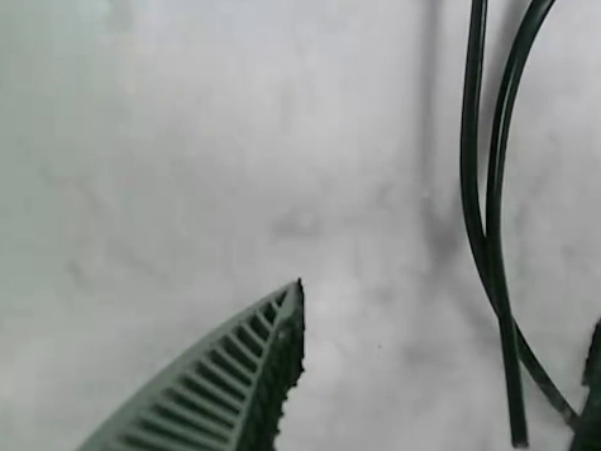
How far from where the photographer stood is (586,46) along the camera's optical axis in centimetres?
14.6

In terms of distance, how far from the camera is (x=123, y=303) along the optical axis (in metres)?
0.160

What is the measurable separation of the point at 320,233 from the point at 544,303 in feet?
0.206

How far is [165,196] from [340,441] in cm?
8.1

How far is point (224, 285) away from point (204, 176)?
3.0 cm

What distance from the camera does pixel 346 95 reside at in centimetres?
15.2

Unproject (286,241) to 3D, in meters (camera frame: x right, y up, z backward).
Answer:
(-0.004, -0.004, -0.155)

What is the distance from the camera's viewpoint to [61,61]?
0.517 feet

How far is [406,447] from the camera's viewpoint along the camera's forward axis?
0.156 meters

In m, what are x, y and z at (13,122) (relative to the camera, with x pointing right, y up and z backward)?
(-0.077, 0.028, -0.159)

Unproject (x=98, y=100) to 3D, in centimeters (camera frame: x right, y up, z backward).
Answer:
(-5.4, 3.4, -15.7)

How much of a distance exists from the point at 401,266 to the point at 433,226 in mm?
14

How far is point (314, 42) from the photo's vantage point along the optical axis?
0.499 ft

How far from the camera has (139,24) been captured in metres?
0.155

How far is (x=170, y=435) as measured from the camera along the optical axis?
0.087 m

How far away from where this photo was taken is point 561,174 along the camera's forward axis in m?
0.149

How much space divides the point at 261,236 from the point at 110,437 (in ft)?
0.251

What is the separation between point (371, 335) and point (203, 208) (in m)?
0.057
